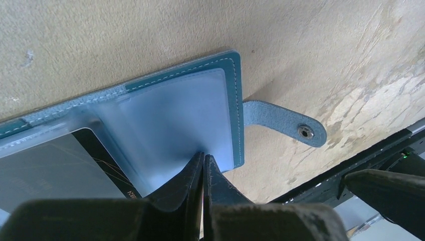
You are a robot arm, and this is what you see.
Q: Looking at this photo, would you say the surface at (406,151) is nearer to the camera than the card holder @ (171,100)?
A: No.
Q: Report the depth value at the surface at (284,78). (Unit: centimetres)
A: 14.4 cm.
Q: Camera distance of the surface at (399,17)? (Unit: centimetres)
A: 15.5 cm.
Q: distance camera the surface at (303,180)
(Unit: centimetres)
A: 27.2 cm.
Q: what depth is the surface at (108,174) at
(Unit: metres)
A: 0.118 m.
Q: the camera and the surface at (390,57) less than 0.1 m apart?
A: No.
